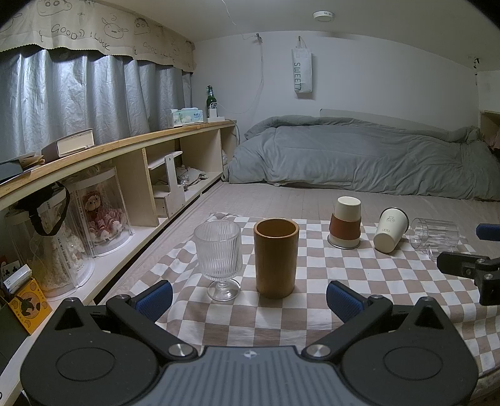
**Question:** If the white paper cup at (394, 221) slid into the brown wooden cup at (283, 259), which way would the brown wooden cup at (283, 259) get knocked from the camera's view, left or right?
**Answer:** left

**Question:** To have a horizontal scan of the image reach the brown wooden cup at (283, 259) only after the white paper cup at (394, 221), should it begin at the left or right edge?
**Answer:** right

